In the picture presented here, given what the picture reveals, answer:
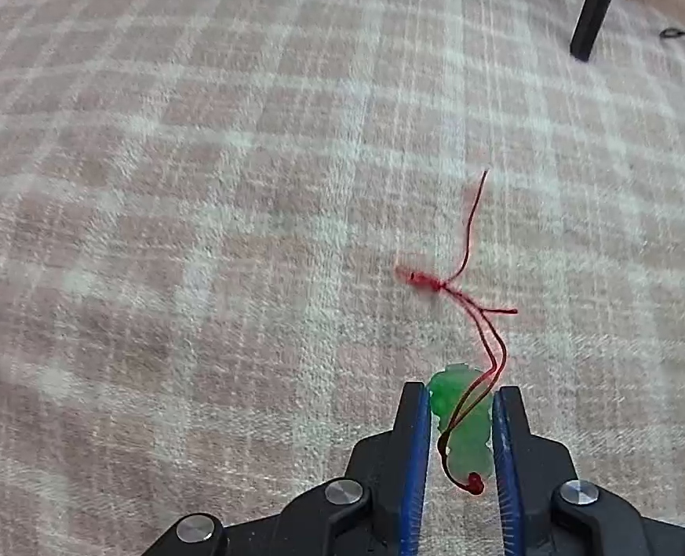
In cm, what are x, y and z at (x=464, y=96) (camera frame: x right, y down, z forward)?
(6.0, -9.4, 23.0)

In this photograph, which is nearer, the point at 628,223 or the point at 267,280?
the point at 267,280

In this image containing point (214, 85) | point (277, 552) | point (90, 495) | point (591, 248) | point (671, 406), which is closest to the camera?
point (277, 552)

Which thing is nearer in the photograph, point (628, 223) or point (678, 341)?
point (678, 341)

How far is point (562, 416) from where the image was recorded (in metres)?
0.164

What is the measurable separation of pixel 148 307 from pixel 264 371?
5.0 cm

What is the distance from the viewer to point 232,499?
14.7cm

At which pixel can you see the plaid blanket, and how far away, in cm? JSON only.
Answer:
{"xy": [143, 253], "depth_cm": 17.9}

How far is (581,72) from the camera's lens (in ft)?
0.831

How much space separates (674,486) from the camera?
0.151m

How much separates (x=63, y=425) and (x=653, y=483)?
0.747ft

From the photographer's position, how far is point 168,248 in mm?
182

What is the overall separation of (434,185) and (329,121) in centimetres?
5.7

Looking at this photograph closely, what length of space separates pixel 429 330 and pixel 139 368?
0.108m

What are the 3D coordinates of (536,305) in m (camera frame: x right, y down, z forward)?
(0.078, 0.011, 0.184)

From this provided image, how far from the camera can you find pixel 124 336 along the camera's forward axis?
16.5 centimetres

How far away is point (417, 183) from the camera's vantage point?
0.204m

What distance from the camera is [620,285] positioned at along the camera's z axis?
190 millimetres
